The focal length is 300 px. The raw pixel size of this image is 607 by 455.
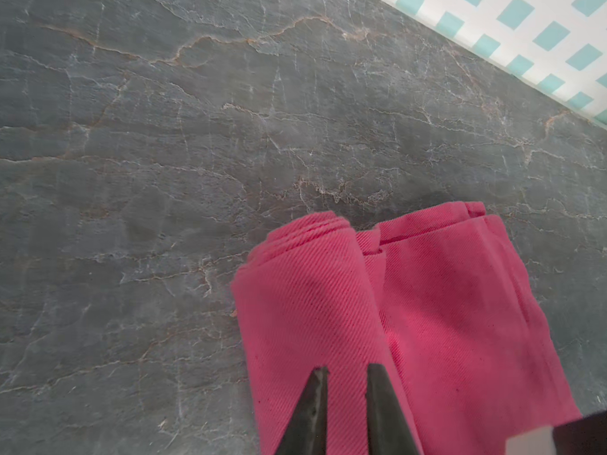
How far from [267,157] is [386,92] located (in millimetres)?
142

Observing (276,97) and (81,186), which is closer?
(81,186)

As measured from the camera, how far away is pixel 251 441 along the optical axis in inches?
7.50

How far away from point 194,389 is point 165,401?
0.050ft

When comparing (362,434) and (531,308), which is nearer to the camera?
(362,434)

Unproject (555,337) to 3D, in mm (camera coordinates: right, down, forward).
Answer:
(242, 99, 257)

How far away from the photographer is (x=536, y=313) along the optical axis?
0.233 m

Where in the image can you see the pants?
(446, 318)

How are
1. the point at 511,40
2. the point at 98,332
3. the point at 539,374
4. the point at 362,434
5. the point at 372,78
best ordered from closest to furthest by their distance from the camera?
the point at 362,434, the point at 98,332, the point at 539,374, the point at 372,78, the point at 511,40

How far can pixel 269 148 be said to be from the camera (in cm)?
24.3

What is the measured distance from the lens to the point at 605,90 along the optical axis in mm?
365

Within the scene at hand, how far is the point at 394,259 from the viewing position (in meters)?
0.226

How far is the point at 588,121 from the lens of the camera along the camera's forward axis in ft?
1.187

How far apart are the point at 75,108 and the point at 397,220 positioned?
239mm

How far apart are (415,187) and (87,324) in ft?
0.824

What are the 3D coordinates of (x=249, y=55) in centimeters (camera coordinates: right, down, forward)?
(-4.4, -13.9, 26.1)

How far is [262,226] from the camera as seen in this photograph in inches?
8.87

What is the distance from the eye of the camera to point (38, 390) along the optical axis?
0.179 metres
